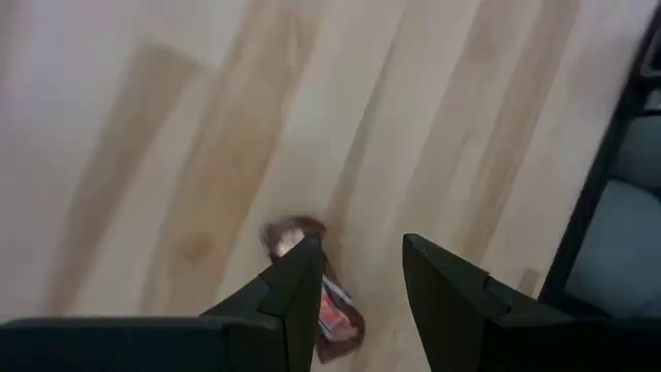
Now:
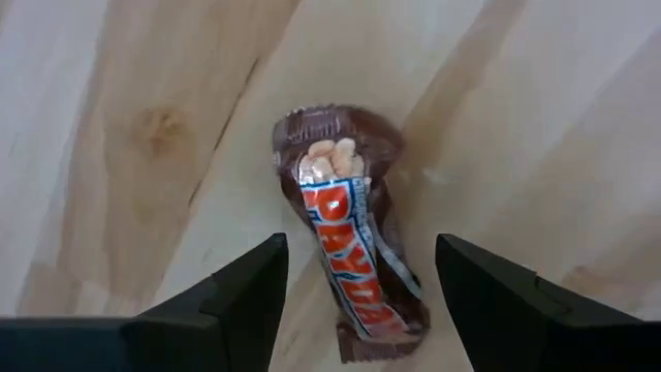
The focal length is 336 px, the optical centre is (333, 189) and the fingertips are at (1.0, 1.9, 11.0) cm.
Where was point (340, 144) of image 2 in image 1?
[295, 232]
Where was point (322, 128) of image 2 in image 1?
[285, 227]
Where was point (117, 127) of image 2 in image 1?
[175, 250]
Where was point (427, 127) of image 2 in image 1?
[335, 216]
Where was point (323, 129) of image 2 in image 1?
[286, 228]
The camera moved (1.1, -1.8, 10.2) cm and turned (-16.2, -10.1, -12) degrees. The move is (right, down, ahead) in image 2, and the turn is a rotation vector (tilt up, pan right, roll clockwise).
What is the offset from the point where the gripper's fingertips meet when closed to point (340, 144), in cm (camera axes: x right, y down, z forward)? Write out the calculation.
In image 1: (295, 232)
Lens distortion: small
Without the rotation = (295, 232) rotated by (16.2, 10.1, 12) degrees = (356, 134)
Shift in x = 356 - 340 = 16 px
Pixels from centre = 356 - 333 = 23 px
Depth = (focal length * move right - pixels from centre * move ahead) / shift = (336 * 1.1 - 23 * 10.2) / 16 = (369.6 - 234.6) / 16 = 135 / 16 = 8.4 cm
Right of the camera = (x - centre x) * depth / focal length = (340 - 333) * 8.4 / 336 = 0.2 cm
Down from the camera = (y - centre y) * depth / focal length = (144 - 189) * 8.4 / 336 = -1.1 cm
From the fingertips = (right, down, depth) - fingertips = (0.2, -1.1, 8.4) - (1.0, 1.9, 11.0) = (-0.8, -3.0, -2.6) cm
Would the fingertips close on that exact spot? no
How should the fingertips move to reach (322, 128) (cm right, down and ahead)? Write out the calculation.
In image 1: (285, 227)
Lens distortion: small, but the parallax is too slight for a reliable depth
Depth ~ 9.1 cm
Right of the camera = (x - centre x) * depth / focal length = (322 - 333) * 9.1 / 336 = -0.3 cm
Down from the camera = (y - centre y) * depth / focal length = (128 - 189) * 9.1 / 336 = -1.7 cm
From the fingertips = (right, down, depth) - fingertips = (-0.3, -1.7, 9.1) - (1.0, 1.9, 11.0) = (-1.3, -3.6, -1.9) cm
Would the fingertips close on that exact spot? no
